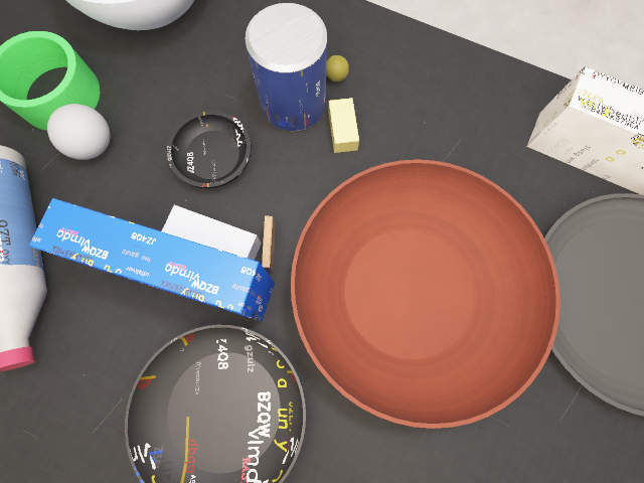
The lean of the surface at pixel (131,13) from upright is 10 deg.
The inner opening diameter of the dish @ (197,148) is 8cm.
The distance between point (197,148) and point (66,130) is 12cm.
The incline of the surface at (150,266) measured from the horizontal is 0 deg.
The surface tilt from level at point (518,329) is 53 deg.
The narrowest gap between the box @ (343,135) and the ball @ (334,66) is 3cm.
